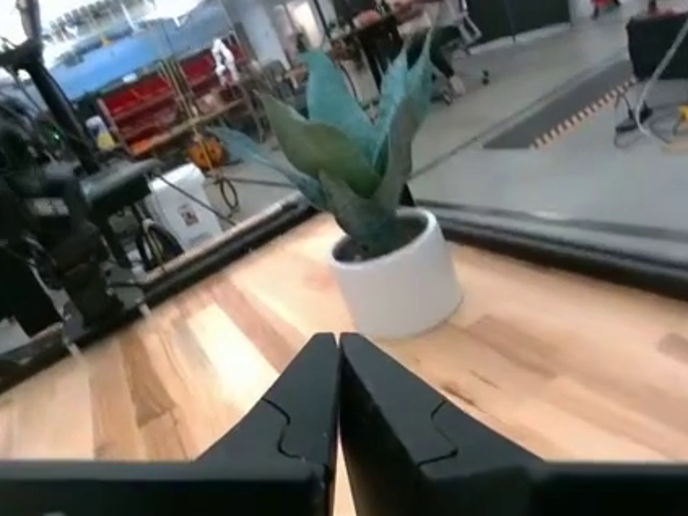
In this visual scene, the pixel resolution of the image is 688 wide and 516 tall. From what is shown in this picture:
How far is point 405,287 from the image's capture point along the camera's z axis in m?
0.43

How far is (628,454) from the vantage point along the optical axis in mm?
264

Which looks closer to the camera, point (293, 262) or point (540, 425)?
point (540, 425)

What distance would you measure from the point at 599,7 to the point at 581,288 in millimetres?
5767

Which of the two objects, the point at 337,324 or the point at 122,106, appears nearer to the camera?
the point at 337,324

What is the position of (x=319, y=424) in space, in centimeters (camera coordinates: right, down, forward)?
(-0.3, 2.1, 6.7)

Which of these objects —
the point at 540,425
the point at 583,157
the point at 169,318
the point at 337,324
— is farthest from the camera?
the point at 583,157

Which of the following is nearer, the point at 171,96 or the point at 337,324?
the point at 337,324

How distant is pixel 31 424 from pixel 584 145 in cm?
300.0

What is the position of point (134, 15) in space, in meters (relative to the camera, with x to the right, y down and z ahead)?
(-1.690, -1.950, 4.088)

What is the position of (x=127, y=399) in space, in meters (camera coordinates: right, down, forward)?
(-0.206, 0.135, 0.478)

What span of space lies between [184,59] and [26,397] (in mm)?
4289

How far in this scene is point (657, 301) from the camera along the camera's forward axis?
35.2 cm

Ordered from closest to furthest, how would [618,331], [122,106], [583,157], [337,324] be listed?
[618,331] < [337,324] < [583,157] < [122,106]

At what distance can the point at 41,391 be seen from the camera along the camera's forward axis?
0.57 m

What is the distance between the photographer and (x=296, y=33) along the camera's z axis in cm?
471.1

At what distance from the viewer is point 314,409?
2.77 inches

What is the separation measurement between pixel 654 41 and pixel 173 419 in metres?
3.83

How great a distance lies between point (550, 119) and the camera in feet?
11.21

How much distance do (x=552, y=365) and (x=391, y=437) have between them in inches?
11.63

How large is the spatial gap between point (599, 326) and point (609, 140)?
112.53 inches

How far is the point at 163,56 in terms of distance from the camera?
13.919 ft

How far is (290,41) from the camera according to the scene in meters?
4.69
